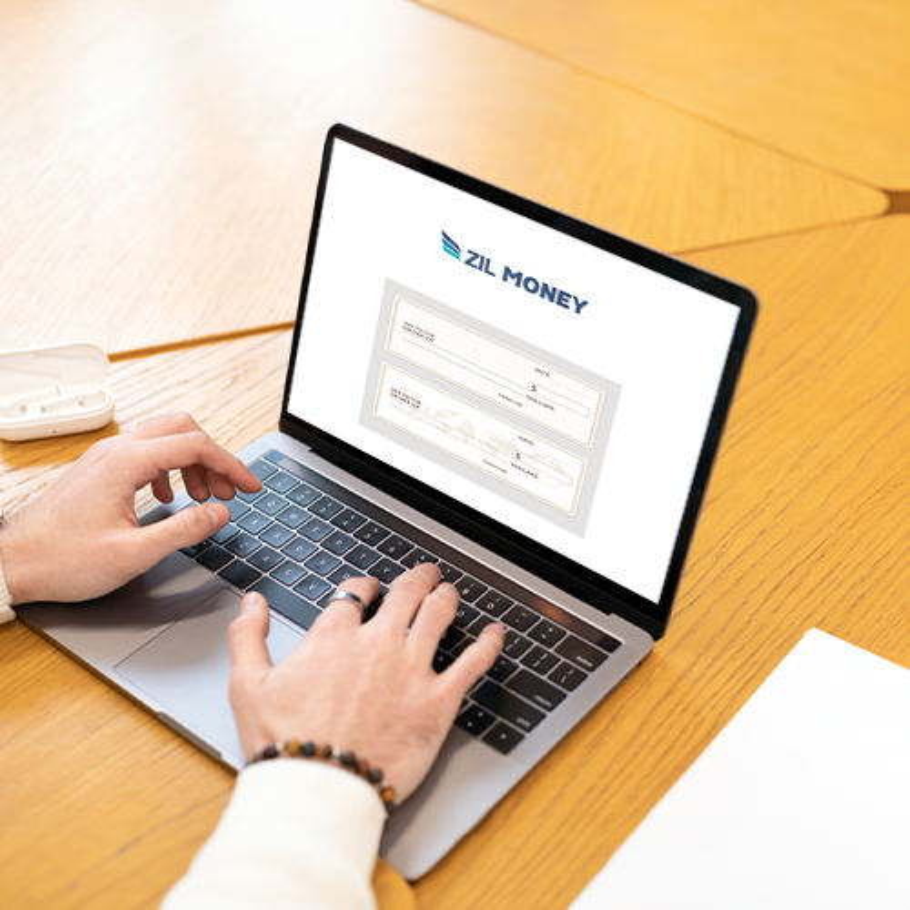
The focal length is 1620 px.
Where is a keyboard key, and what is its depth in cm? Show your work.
Position in the image: (506, 705)
Opposite edges: (475, 688), (537, 723)
Apparent span = sqrt((537 - 475)**2 + (723 - 688)**2) = 71 px
Physical span ~ 3.6 cm
Distance = focal length * physical span / apparent span = 1620 * 3.6 / 71 = 82.1 cm
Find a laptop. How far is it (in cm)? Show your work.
Position in the image: (457, 470)
Opposite edges: (228, 765), (626, 241)
Apparent span = sqrt((626 - 228)**2 + (765 - 241)**2) = 658 px
Physical span ~ 35.4 cm
Distance = focal length * physical span / apparent span = 1620 * 35.4 / 658 = 87.2 cm
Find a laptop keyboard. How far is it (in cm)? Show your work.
Position in the image: (384, 546)
Opposite edges: (224, 503), (577, 685)
Apparent span = sqrt((577 - 224)**2 + (685 - 503)**2) = 397 px
Physical span ~ 21.8 cm
Distance = focal length * physical span / apparent span = 1620 * 21.8 / 397 = 89.0 cm
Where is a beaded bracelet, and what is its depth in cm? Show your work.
Position in the image: (332, 756)
Opposite edges: (266, 747), (394, 788)
Apparent span = sqrt((394 - 266)**2 + (788 - 747)**2) = 134 px
Physical span ~ 6.3 cm
Distance = focal length * physical span / apparent span = 1620 * 6.3 / 134 = 76.2 cm
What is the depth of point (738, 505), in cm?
97.9
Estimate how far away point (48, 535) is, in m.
0.86
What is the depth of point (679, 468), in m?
0.82
